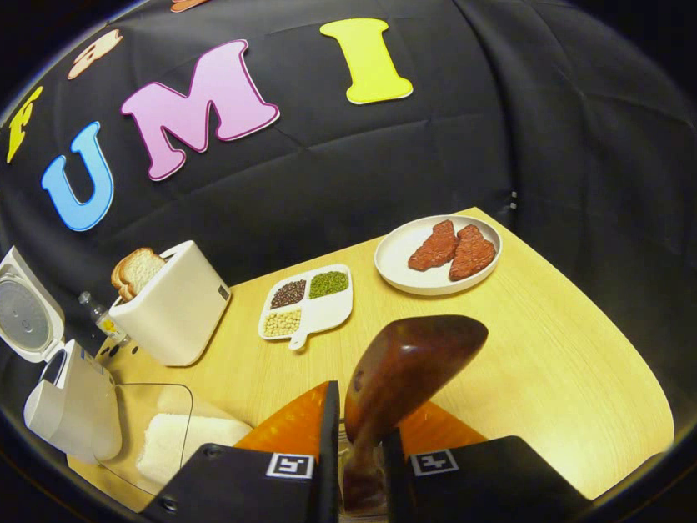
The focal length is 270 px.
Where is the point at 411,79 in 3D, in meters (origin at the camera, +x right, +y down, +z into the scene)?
(0.142, -0.477, 0.462)

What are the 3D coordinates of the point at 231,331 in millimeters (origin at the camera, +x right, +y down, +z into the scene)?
(-204, 137, 415)

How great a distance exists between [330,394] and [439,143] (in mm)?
630

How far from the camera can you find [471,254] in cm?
35.4

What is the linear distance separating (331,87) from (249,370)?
24.37 inches

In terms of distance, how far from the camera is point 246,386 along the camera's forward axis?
297mm

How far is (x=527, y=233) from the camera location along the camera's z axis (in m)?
0.663

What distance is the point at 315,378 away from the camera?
0.282m

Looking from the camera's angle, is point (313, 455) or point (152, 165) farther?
point (152, 165)

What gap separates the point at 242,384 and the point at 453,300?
30.7cm

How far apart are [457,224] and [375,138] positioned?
0.288 m

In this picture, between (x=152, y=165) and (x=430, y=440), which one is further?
(x=152, y=165)

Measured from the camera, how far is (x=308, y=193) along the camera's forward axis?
1.888 feet

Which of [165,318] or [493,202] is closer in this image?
[165,318]

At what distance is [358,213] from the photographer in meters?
0.617

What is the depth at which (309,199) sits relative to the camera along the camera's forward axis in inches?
22.96

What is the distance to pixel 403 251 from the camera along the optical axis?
43.9 cm

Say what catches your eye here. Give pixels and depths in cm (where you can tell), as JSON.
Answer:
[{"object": "wooden table", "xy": [567, 359], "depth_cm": 17.7}, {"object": "dark wooden spoon", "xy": [413, 359], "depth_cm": 6.2}, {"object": "cooker", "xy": [71, 405]}]
